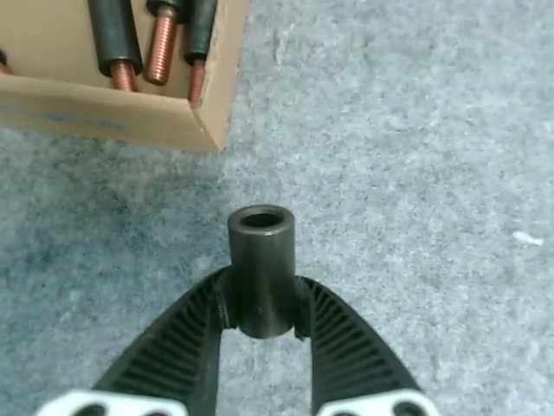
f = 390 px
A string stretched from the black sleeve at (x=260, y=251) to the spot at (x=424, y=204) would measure 9.2 cm.
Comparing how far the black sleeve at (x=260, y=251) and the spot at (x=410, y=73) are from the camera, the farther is the spot at (x=410, y=73).
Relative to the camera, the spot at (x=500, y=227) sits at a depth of 16.5 cm.
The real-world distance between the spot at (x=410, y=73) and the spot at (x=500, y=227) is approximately 7.7 cm.
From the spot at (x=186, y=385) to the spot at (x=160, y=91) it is 13.5 cm.
